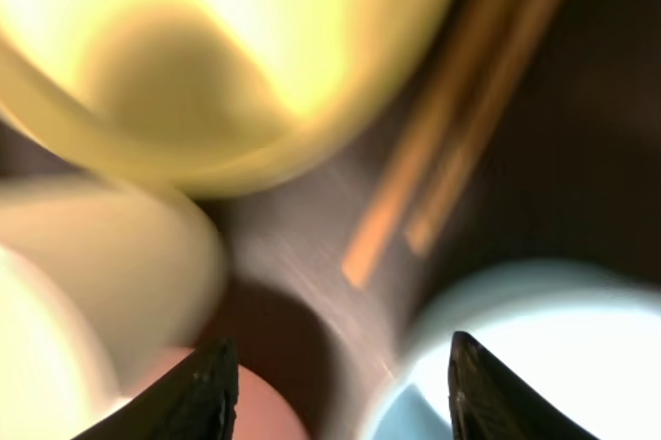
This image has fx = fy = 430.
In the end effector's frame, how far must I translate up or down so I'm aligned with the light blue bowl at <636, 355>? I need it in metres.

down by 0.035 metres

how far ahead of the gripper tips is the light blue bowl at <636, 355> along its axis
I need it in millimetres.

around 42 millimetres

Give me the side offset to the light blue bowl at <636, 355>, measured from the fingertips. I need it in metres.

right by 0.104 metres

